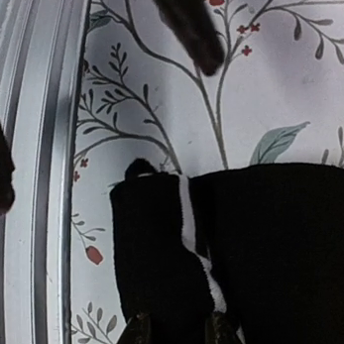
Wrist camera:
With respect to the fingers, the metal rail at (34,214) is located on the left.
